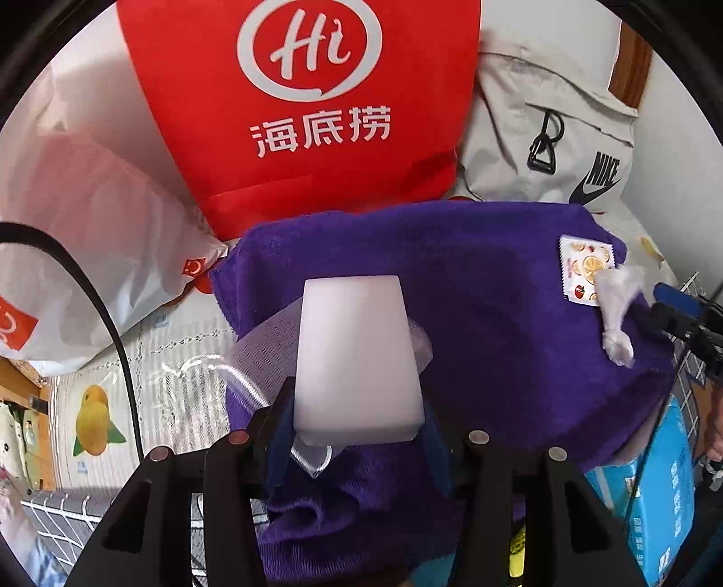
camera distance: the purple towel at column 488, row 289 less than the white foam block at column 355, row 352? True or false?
False
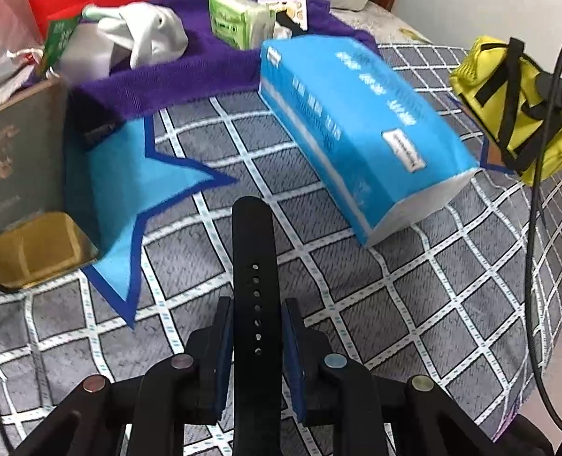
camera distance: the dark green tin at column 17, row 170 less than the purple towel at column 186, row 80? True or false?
True
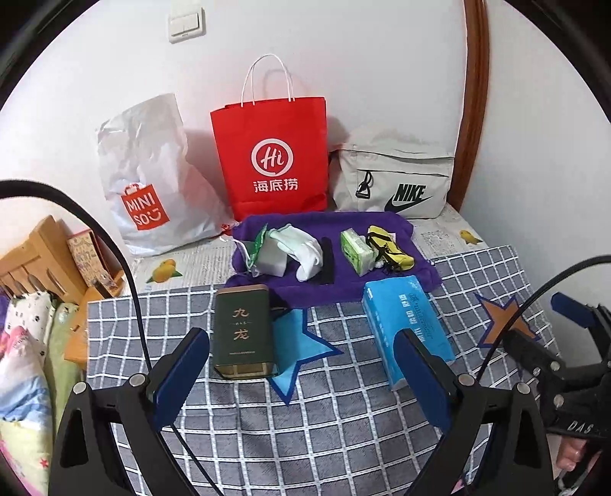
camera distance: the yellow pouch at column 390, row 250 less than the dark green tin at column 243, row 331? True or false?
False
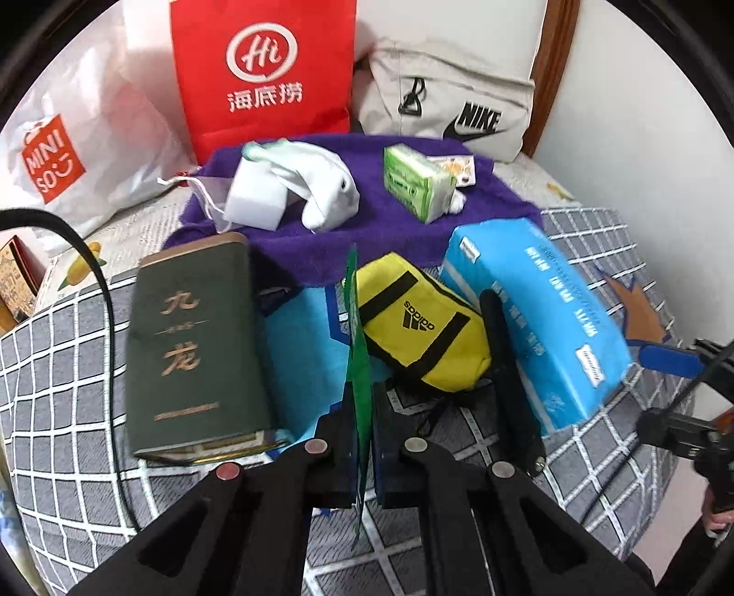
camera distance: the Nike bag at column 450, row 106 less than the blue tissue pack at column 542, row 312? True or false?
False
